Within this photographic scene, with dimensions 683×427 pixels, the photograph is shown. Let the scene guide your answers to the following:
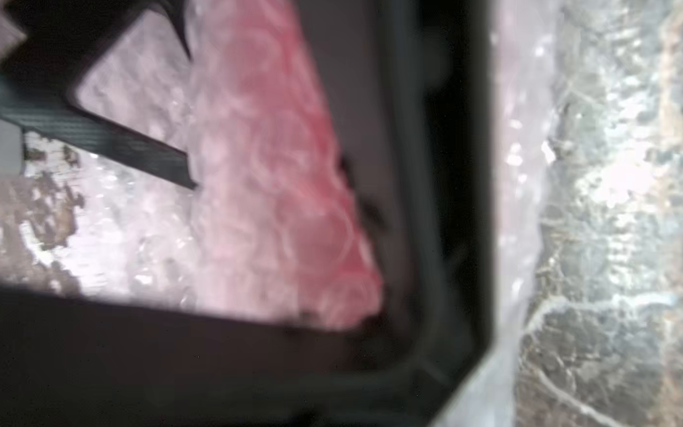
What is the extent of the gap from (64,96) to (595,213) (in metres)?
0.146

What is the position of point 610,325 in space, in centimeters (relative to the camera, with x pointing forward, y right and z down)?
(8.8, 7.6, 3.0)

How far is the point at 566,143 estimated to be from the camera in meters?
0.087

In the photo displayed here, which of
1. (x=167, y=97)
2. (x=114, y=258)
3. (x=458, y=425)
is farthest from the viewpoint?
(x=114, y=258)

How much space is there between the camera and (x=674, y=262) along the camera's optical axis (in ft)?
0.267

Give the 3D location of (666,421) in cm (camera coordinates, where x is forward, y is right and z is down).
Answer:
(8.6, 9.2, 5.5)

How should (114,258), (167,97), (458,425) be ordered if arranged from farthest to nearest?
(114,258)
(167,97)
(458,425)

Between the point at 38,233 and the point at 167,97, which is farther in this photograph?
the point at 38,233

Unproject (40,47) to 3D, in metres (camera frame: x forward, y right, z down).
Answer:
(0.089, -0.077, -0.039)

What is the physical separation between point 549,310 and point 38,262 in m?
0.245

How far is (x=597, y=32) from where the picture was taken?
8.2 cm

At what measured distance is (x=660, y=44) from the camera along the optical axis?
0.078 metres

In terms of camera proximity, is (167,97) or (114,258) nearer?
(167,97)

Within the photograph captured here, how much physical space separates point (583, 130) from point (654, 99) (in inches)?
0.60

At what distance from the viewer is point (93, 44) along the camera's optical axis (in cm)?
9.2

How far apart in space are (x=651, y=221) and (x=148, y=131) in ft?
0.568

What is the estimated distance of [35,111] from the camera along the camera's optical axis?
3.56 inches

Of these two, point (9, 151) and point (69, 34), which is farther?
point (9, 151)

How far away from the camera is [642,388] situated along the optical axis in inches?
3.42

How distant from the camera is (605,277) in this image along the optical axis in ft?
0.286

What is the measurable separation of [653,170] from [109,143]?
147mm

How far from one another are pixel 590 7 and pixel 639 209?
0.160ft

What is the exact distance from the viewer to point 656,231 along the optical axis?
82mm
